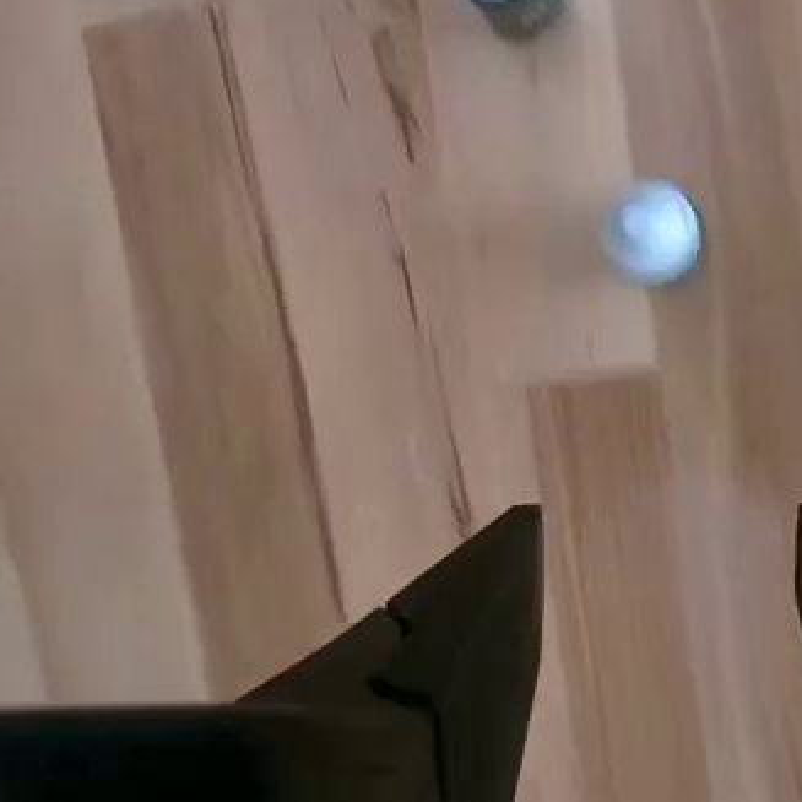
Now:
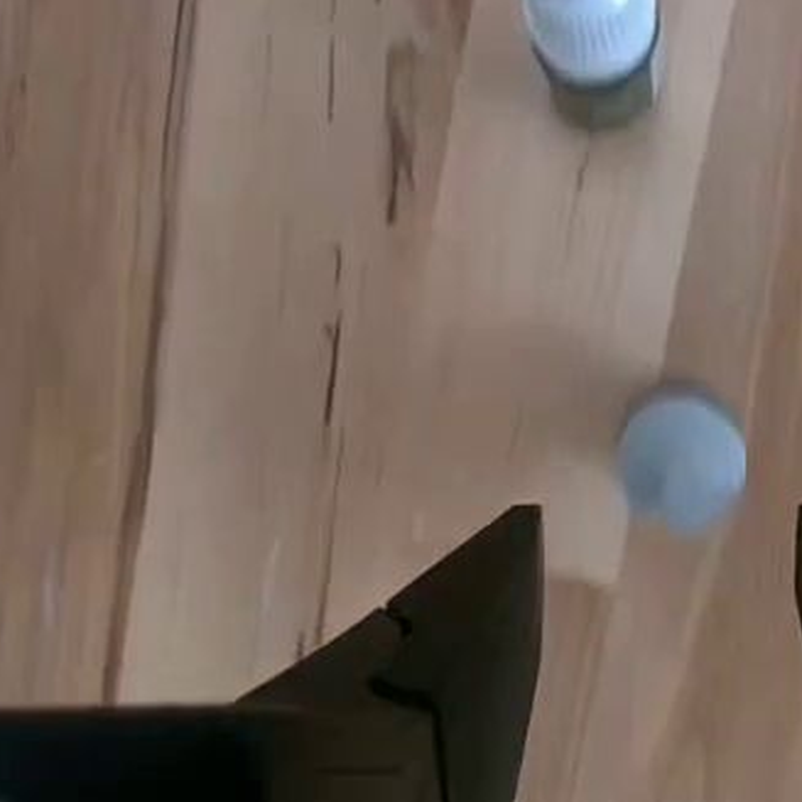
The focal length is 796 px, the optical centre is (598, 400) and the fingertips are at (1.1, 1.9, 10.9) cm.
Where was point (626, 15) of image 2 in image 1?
out of view
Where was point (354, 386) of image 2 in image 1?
[427, 294]
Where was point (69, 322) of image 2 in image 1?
[222, 317]
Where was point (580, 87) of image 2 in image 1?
[498, 1]
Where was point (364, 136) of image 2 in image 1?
[374, 109]
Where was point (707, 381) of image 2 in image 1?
[667, 173]
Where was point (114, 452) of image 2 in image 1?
[281, 404]
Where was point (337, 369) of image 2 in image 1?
[411, 286]
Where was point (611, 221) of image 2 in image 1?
[565, 103]
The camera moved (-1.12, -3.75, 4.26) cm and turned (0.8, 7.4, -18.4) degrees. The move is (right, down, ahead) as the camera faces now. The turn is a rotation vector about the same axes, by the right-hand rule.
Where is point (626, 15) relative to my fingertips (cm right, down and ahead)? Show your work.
Same point in image 1: out of view, so can't triangulate
Depth ≈ 10.1 cm
Right of the camera = (x - centre x) * depth / focal length = (626 - 598) * 10.1 / 796 = 0.4 cm
Down from the camera = (y - centre y) * depth / focal length = (15 - 400) * 10.1 / 796 = -4.9 cm
Offset = (right, down, depth) - fingertips = (0.4, -4.9, 10.1) - (1.1, 1.9, 10.9) = (-0.7, -6.8, -0.8) cm
Would closing now pinch that exact spot? no
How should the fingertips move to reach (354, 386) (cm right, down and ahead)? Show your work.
Same point in image 1: (427, 294)
Lens distortion: small
Without the rotation = (427, 294) rotated by (-0.8, -7.4, 18.4) degrees = (361, 235)
Parallax in y = 235 - 386 = -151 px
Pixels from centre = 235 - 400 = -165 px
Depth = (focal length * move down - pixels from centre * move ahead) / parallax = (796 * (-3.75) - (-165) * 4.26) / (-151) = (-2985 - (-702.9)) / (-151) = -2282.1 / (-151) = 15.1 cm
Right of the camera = (x - centre x) * depth / focal length = (354 - 598) * 15.1 / 796 = -4.6 cm
Down from the camera = (y - centre y) * depth / focal length = (386 - 400) * 15.1 / 796 = -0.3 cm
Offset = (right, down, depth) - fingertips = (-4.6, -0.3, 15.1) - (1.1, 1.9, 10.9) = (-5.7, -2.2, 4.2) cm
Would closing now pinch that exact spot? no
